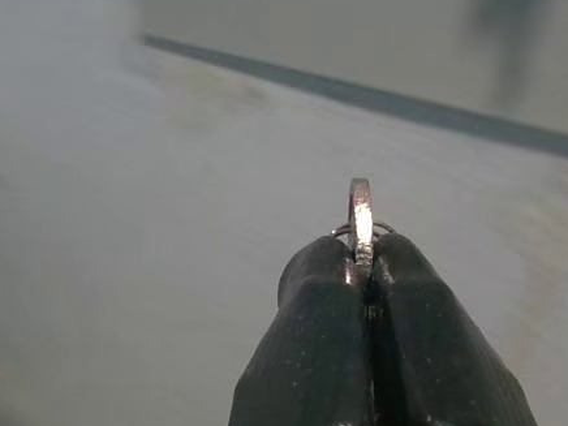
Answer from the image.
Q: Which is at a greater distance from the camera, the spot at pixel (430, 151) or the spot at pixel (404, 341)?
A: The spot at pixel (430, 151).
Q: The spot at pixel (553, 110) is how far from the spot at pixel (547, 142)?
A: 1.4 centimeters.
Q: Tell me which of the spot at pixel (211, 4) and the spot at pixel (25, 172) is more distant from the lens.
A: The spot at pixel (25, 172).
